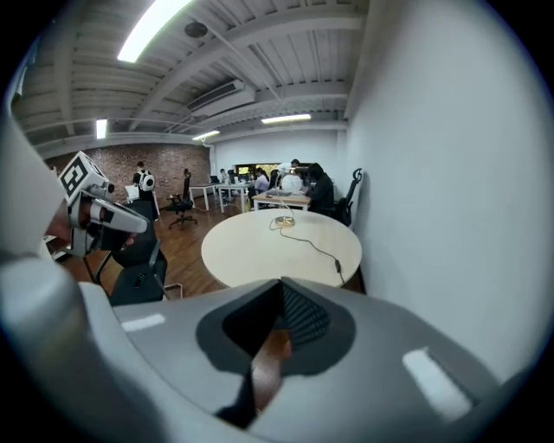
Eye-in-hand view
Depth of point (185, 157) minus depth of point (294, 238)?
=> About 3614 millimeters.
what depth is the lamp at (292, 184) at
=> About 792 millimeters.
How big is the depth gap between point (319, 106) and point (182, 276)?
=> About 1636 millimeters.
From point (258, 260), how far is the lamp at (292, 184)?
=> About 489 millimeters.
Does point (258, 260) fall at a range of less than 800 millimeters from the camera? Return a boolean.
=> True
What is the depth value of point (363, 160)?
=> About 1606 millimeters.
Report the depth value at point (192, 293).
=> About 1077 millimeters.
